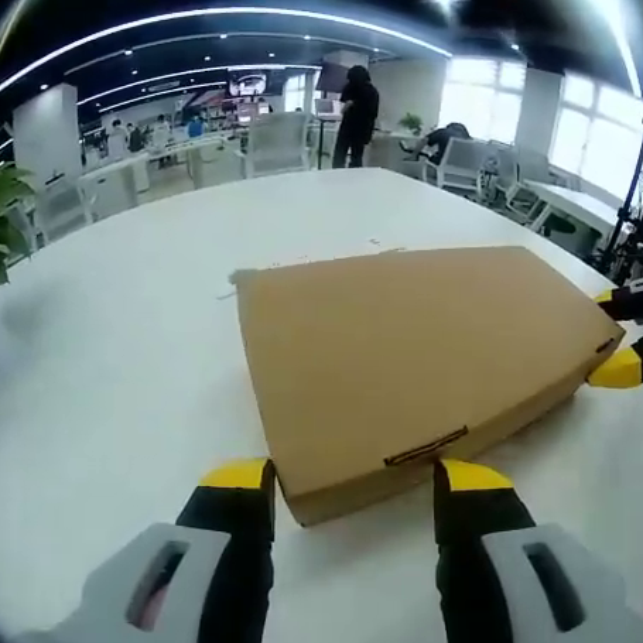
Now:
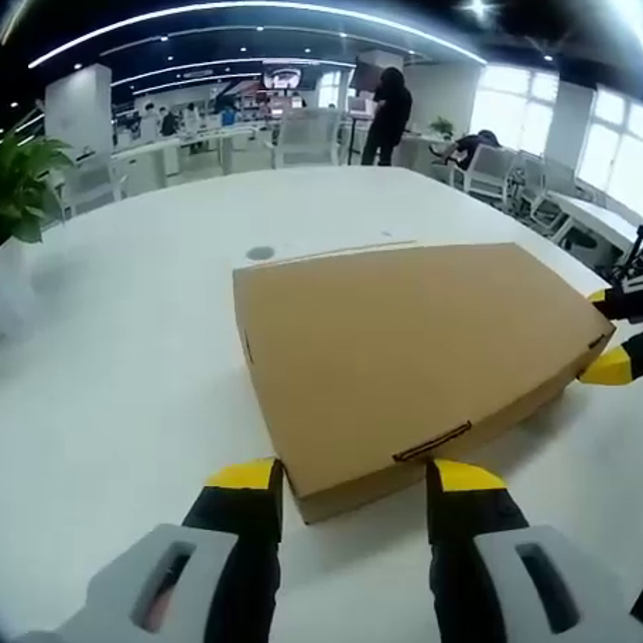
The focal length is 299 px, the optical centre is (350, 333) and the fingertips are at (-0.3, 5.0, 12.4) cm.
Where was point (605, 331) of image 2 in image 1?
[614, 334]
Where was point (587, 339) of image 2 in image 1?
[595, 343]
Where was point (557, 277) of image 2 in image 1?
[564, 280]
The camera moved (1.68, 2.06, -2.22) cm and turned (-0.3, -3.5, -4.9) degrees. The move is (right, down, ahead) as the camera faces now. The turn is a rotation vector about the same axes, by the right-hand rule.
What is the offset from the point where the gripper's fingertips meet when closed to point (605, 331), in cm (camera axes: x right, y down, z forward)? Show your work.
Same point in image 1: (614, 334)
Lens distortion: too large to triangulate
Depth ~ 18.6 cm
Right of the camera ~ 21.9 cm
Down from the camera ~ -0.2 cm
Offset = (right, down, depth) - fingertips = (21.9, -0.2, 18.6) - (-0.3, 5.0, 12.4) = (22.2, -5.2, 6.2) cm
Between the fingers? no
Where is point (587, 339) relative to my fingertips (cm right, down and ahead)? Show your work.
Same point in image 1: (595, 343)
Lens distortion: too large to triangulate
Depth ~ 17.4 cm
Right of the camera ~ 18.0 cm
Down from the camera ~ 0.5 cm
Offset = (right, down, depth) - fingertips = (18.0, 0.5, 17.4) - (-0.3, 5.0, 12.4) = (18.3, -4.5, 5.0) cm
Between the fingers? no
